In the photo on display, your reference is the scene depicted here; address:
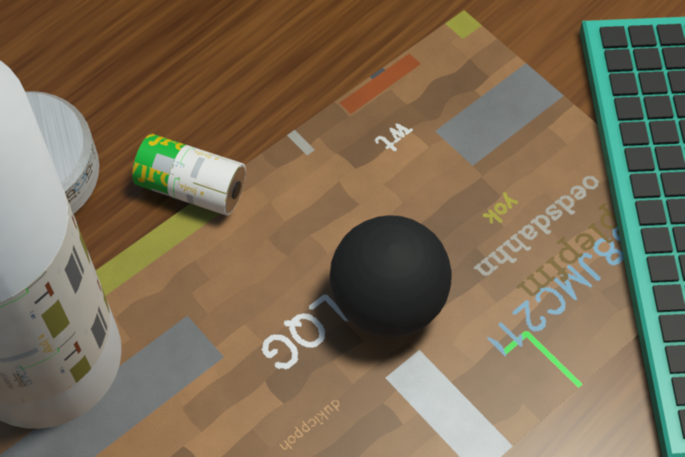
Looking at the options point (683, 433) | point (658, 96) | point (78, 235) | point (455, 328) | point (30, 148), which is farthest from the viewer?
point (658, 96)

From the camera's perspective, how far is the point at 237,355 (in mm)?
673

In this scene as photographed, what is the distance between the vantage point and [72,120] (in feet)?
2.327

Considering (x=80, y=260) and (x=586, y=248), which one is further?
(x=586, y=248)

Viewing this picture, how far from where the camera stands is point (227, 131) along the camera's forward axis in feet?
2.455

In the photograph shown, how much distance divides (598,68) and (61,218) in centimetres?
38.5

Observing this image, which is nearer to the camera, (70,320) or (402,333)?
(70,320)

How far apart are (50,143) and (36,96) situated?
0.122 feet

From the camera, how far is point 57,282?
21.31 inches

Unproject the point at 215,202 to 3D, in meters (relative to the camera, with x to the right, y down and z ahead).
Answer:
(-0.076, -0.016, 0.696)

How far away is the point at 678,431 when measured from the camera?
637 millimetres

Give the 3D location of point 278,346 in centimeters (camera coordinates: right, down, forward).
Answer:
(-3.7, 6.8, 67.5)

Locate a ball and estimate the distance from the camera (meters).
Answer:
(390, 276), 0.625 meters

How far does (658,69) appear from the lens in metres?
0.756

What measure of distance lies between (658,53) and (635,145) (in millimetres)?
74

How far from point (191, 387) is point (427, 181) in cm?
19.5

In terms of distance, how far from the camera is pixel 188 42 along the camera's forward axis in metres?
0.783

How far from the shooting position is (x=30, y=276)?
0.517 metres
